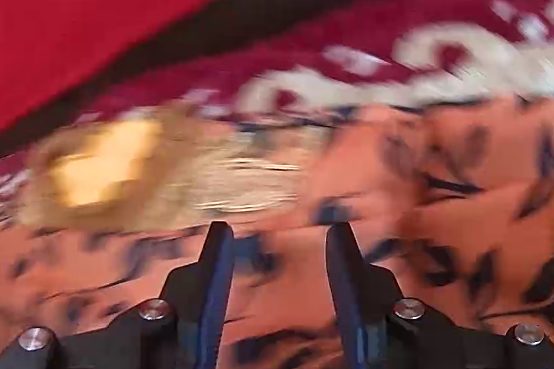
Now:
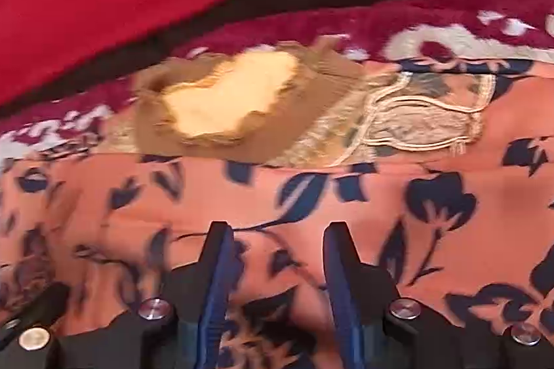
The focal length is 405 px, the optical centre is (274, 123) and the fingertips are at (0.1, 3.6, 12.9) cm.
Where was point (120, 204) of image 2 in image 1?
[18, 274]
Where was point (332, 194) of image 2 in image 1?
[163, 260]
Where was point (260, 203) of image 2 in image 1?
[113, 267]
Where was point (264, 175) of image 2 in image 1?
[116, 245]
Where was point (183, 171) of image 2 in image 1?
[62, 242]
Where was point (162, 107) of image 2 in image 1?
[56, 178]
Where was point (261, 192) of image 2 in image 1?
[115, 257]
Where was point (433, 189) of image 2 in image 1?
[250, 250]
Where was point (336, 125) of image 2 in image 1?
[180, 190]
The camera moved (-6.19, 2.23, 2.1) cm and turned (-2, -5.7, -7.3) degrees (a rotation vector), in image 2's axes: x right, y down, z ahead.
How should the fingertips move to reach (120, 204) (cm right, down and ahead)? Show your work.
In image 1: (18, 274)
Lens distortion: too large to triangulate
Depth ~ 18.8 cm
Right of the camera ~ -7.7 cm
Down from the camera ~ 4.0 cm
From the fingertips = (right, down, depth) - fingertips = (-7.7, 4.0, 18.8) - (0.1, 3.6, 12.9) = (-7.8, 0.4, 5.9) cm
Would closing now pinch that exact spot? no
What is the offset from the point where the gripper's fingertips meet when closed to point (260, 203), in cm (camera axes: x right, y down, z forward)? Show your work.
In image 1: (113, 267)
Lens distortion: too large to triangulate
Depth ~ 16.2 cm
Right of the camera = (x - centre x) * depth / focal length = (260 - 274) * 16.2 / 405 = -0.6 cm
Down from the camera = (y - centre y) * depth / focal length = (203 - 123) * 16.2 / 405 = 3.2 cm
From the fingertips = (right, down, depth) - fingertips = (-0.6, 3.2, 16.2) - (0.1, 3.6, 12.9) = (-0.7, -0.4, 3.3) cm
Would closing now pinch that exact spot? no
